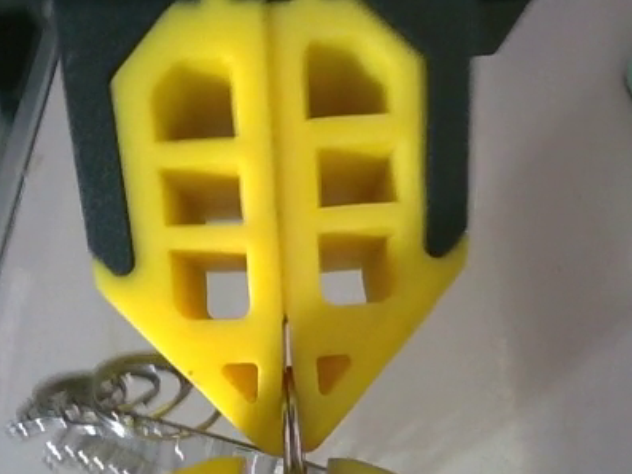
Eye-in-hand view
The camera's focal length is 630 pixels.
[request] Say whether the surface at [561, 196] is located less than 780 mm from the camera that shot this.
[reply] yes
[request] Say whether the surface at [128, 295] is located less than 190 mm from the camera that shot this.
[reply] yes
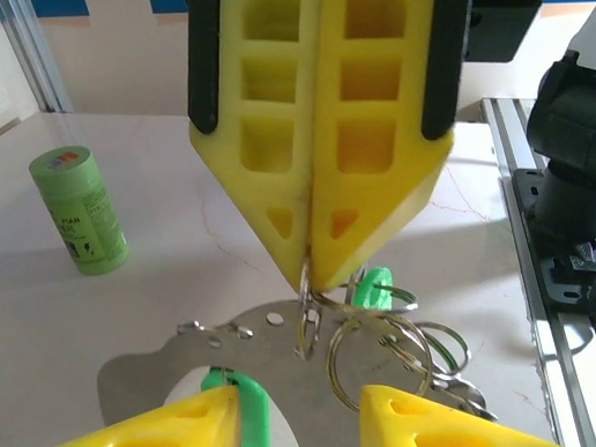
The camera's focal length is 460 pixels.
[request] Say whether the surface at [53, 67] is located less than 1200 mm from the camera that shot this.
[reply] yes
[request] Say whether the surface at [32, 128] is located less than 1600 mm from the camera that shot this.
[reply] yes
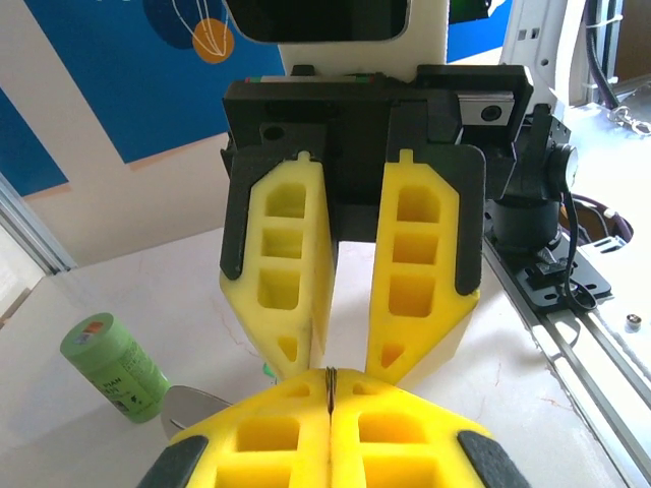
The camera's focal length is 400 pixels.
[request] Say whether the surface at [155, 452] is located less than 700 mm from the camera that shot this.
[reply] yes
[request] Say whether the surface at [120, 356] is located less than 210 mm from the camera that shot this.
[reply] no
